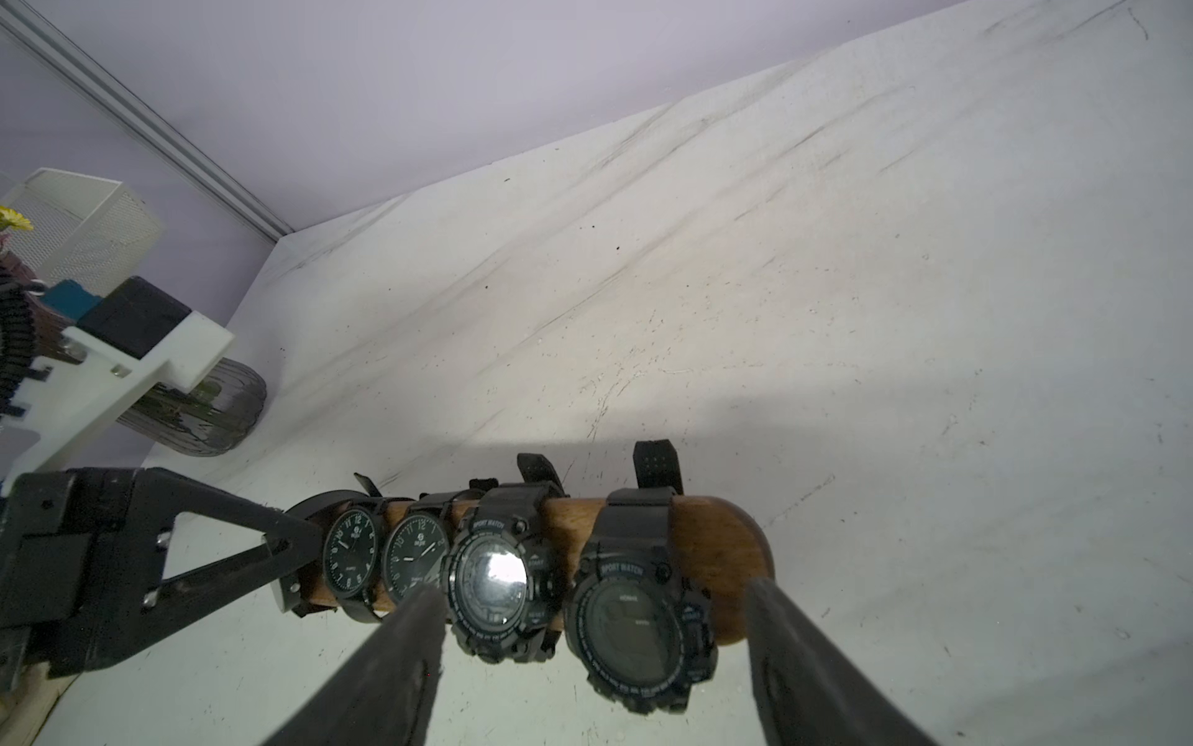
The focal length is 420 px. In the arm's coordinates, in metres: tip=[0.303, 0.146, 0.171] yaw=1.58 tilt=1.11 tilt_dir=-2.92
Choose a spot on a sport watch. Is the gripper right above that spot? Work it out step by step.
Sport watch: at (637, 618)
Where the gripper would land: (647, 622)
Gap right in the image ≈ -0.003 m
Gap up in the image ≈ 0.000 m
Image right, in the arm's axes = (cos(yaw), sin(yaw)) = (cos(1.58), sin(1.58)) = (-0.009, 1.000)
Image up, in the arm's axes = (-sin(yaw), cos(yaw)) = (-1.000, -0.009)
Move = gap right * image right + gap up * image up = -0.003 * (-0.009, 1.000) + 0.000 * (-1.000, -0.009) = (0.000, -0.003) m
New position = tip + move = (0.303, 0.146) + (0.000, -0.003) = (0.303, 0.143) m
Distance to move = sqrt(0.000^2 + (-0.003)^2) = 0.003 m
Lined up (within 0.02 m)? 0.003 < 0.02, so yes
